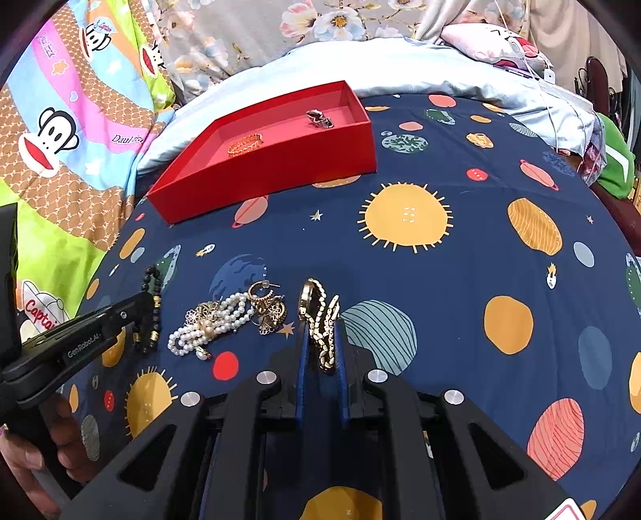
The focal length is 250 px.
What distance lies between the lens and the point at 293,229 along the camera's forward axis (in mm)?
193

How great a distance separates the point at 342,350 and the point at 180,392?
121mm

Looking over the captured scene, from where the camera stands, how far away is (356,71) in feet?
1.413

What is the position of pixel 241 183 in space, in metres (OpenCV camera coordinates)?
(-0.076, -0.082, 0.217)

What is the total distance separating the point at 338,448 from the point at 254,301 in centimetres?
10.2

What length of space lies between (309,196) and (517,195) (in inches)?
7.38

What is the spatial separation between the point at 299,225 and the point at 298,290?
6.0 centimetres

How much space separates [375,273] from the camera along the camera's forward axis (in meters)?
0.151

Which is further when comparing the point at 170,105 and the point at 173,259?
the point at 170,105

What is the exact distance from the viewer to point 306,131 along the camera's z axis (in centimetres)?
31.4

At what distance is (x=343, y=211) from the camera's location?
0.191 meters

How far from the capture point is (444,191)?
0.179m

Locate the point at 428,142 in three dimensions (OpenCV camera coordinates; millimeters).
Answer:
(117, -140, 230)

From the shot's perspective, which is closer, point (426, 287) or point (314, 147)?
point (426, 287)

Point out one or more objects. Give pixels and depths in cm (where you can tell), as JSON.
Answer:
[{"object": "pearl bracelet", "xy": [212, 326]}, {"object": "cartoon monkey blanket", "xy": [60, 132]}, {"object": "pale blue quilt", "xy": [441, 80], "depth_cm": 30.5}, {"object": "gold watch", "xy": [319, 314], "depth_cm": 13.0}]

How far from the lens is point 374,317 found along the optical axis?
0.441 ft

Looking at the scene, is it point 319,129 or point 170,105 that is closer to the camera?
point 319,129

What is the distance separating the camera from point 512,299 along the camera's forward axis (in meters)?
0.115
